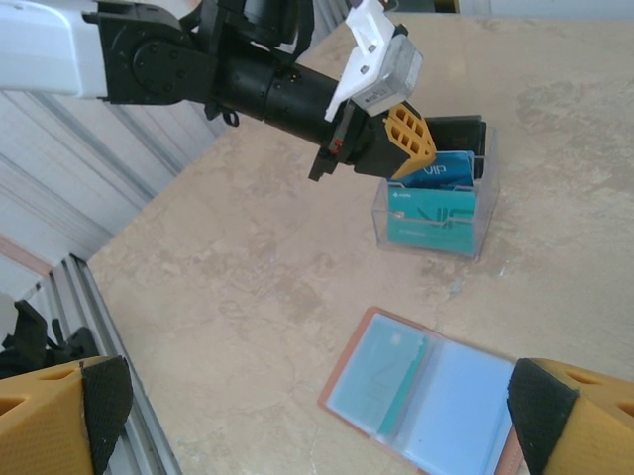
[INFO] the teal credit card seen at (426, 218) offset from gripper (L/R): 4 in to the right.
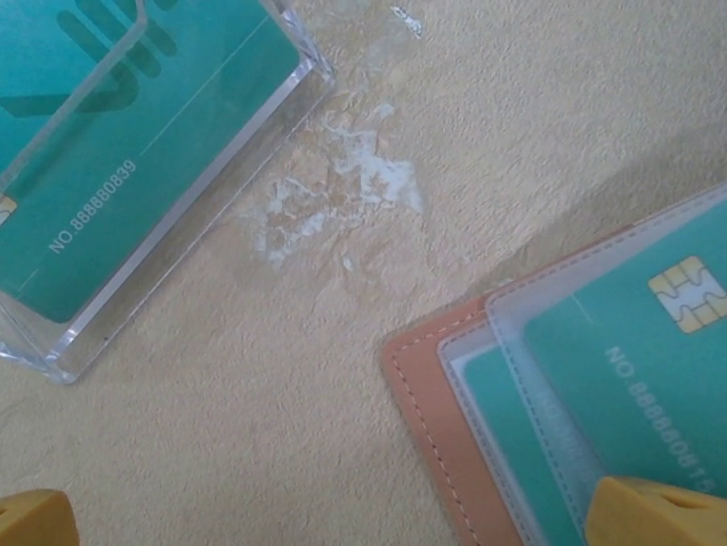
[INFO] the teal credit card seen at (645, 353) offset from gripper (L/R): 2 in to the right.
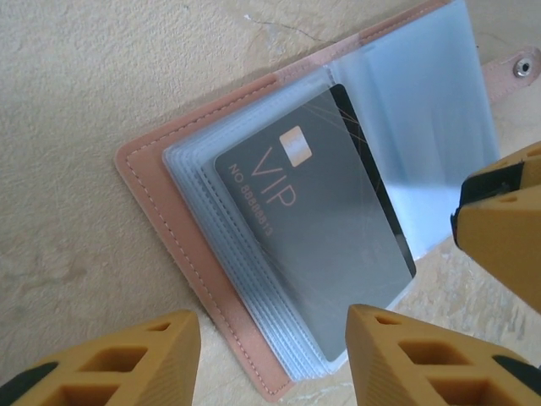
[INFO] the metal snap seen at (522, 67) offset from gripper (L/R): 6 in to the right.
